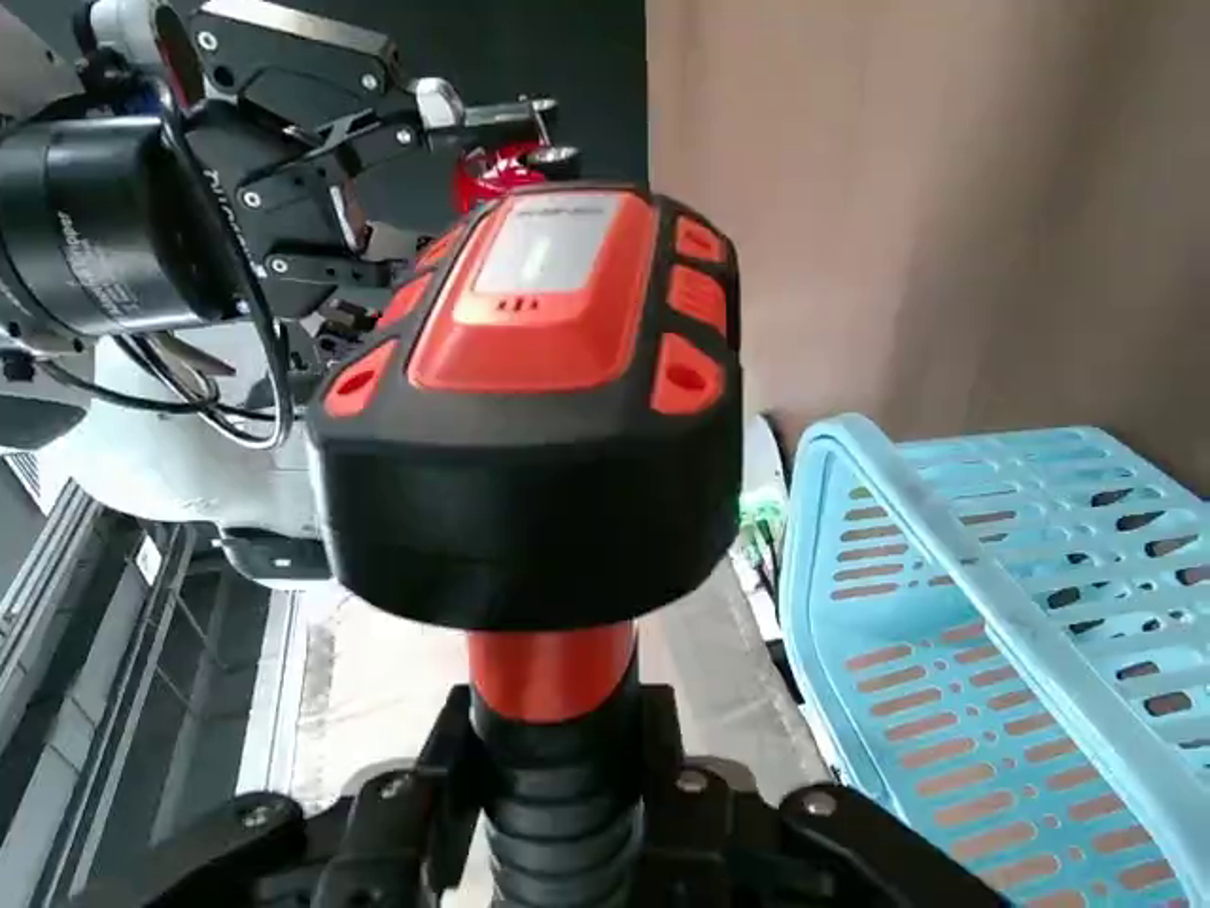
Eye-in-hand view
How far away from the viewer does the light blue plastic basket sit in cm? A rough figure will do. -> 28
